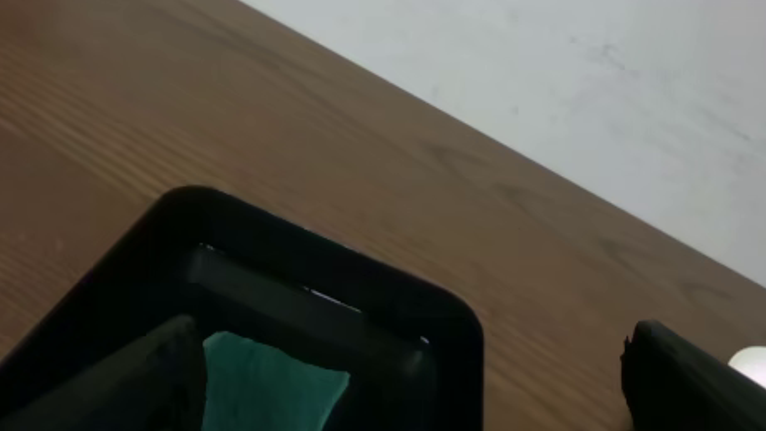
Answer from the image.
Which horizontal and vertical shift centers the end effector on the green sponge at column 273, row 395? To point right at the green sponge at column 273, row 395, I need to shift 60 mm left and 120 mm down.
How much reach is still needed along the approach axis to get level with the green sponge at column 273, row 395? In the pointing direction, the distance still to close between the jaws and the green sponge at column 273, row 395 is 91 mm.
